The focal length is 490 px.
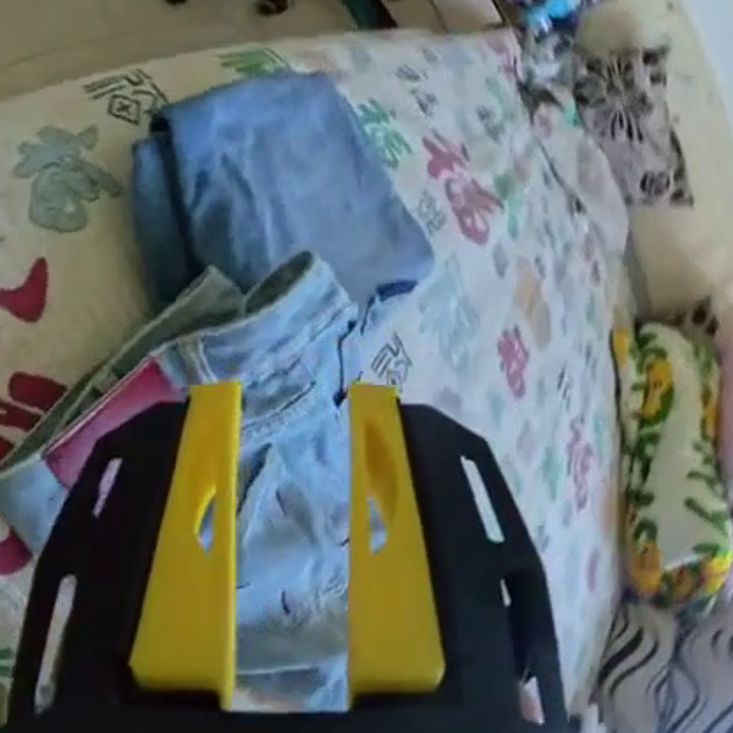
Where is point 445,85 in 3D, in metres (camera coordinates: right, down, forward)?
(0.167, -0.543, 0.873)

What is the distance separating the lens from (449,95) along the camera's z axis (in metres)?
0.873

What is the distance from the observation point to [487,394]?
2.453 feet

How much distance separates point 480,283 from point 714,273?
181.2cm

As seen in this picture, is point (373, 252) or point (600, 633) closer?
point (373, 252)

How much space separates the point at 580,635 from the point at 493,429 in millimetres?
692

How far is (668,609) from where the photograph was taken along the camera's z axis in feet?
4.342

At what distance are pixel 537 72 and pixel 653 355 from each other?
1002 millimetres

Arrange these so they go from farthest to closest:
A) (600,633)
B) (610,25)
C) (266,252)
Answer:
(610,25)
(600,633)
(266,252)

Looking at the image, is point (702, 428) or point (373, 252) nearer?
point (373, 252)

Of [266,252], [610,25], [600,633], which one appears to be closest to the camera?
[266,252]

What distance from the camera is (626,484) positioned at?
1445 mm

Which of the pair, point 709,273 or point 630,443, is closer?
point 630,443

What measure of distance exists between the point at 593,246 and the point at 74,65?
1.537 meters

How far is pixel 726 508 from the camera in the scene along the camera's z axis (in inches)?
49.23

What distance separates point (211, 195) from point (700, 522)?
1.504 meters

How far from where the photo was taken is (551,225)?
1198mm

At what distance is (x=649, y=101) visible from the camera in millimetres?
1508

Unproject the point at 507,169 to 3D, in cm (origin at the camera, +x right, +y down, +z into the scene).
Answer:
(31.3, -42.2, 101.0)

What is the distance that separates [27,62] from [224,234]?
0.747 meters

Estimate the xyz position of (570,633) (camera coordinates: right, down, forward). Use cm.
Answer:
(46.5, 57.7, 95.4)

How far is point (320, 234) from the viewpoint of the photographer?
445mm

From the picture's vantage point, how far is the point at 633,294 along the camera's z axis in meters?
1.999
